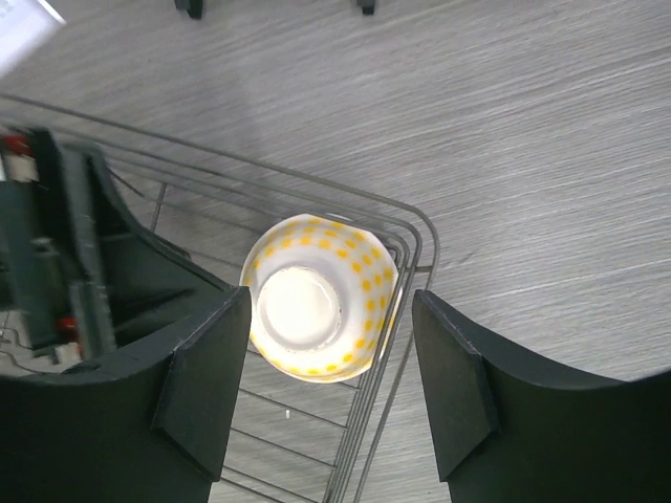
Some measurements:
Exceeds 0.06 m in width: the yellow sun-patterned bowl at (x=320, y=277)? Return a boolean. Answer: True
